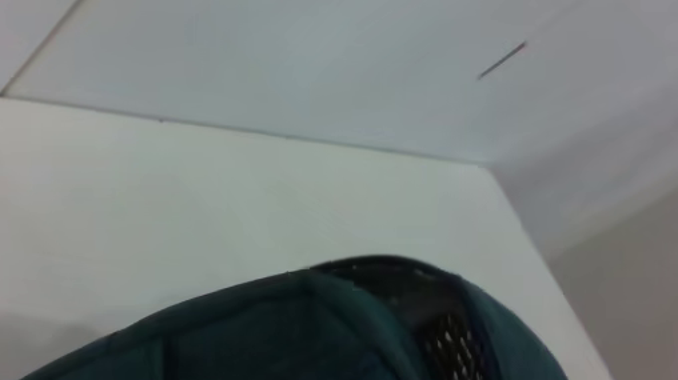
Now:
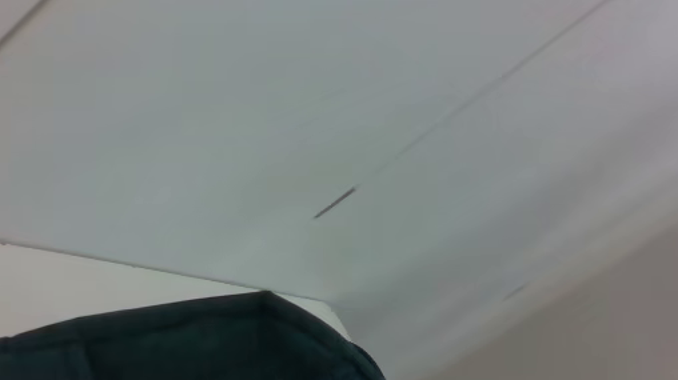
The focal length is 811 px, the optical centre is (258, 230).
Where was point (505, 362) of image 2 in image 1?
[677, 219]
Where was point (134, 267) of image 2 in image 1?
[288, 138]
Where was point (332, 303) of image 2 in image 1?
[492, 165]
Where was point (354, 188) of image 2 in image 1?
[525, 46]
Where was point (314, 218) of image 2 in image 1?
[478, 80]
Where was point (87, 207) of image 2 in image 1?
[242, 82]
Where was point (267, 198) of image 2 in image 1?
[428, 62]
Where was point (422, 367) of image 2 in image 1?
[584, 225]
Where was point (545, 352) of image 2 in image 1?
out of view
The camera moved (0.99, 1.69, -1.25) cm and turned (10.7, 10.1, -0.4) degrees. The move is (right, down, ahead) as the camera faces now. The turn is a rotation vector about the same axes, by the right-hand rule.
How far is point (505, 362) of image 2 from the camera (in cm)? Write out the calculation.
Same point in image 1: (677, 219)
Lens distortion: small
With the camera's turn undone = (677, 219) rotated by (-10.7, -10.1, 0.4) degrees = (513, 370)
Disparity in x = 513 - 505 = 8 px, too small to triangulate
Depth ≈ 162.8 cm
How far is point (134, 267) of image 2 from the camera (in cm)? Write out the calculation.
Same point in image 1: (288, 138)
Lens distortion: small
With the camera's turn undone = (288, 138) rotated by (-10.7, -10.1, 0.4) degrees = (144, 290)
Disparity in y = 290 - 267 = 23 px
Pixels from centre = 290 - 230 = 60 px
Depth = (focal length × move down - pixels from centre × move ahead) / disparity = (811 × 1.69 - 60 × (-1.25)) / 23 = (1370.59 - (-75)) / 23 = 1445.59 / 23 = 62.9 cm
